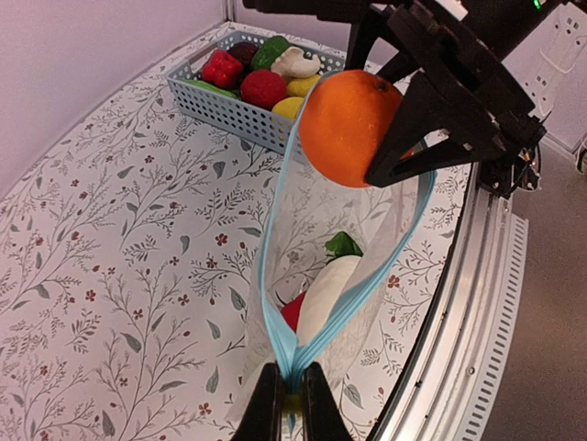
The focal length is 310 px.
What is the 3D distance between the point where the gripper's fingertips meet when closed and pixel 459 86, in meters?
0.123

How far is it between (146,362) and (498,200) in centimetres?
57.5

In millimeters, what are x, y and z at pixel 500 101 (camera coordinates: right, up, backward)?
(96, 53, -115)

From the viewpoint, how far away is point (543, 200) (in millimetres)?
460

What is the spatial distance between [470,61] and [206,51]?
538 millimetres

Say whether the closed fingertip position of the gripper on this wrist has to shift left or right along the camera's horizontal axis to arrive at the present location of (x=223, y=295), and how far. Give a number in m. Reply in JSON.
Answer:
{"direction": "left", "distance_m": 0.081}

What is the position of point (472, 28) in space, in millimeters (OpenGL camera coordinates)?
(84, 86, -109)

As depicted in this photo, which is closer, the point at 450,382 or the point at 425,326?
the point at 450,382

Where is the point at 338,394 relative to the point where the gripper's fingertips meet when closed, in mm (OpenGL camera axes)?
(53, -144, -210)

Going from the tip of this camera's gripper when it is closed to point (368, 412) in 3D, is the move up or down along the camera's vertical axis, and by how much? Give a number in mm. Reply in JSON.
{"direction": "down", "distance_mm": 164}

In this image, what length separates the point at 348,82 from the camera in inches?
6.17

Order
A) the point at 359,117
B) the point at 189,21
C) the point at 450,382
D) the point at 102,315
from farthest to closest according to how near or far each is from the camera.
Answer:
the point at 189,21 > the point at 102,315 > the point at 450,382 > the point at 359,117

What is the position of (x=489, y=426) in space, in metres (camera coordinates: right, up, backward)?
(0.245, -0.259, -0.271)

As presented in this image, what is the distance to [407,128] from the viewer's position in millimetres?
130

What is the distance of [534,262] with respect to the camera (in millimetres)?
393

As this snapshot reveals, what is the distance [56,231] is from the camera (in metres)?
0.394

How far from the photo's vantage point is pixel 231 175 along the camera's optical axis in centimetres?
45.8

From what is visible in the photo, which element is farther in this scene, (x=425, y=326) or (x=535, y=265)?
(x=535, y=265)

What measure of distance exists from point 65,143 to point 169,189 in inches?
11.22

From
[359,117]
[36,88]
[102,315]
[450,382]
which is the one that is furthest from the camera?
[36,88]

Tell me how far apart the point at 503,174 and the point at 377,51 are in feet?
1.374

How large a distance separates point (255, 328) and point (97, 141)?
44.5 centimetres

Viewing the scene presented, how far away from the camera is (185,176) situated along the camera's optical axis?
17.90 inches

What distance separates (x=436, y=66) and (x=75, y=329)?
45.1cm

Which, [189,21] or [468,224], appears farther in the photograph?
[189,21]

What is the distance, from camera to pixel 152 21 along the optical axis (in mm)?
580

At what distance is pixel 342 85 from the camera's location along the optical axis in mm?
157
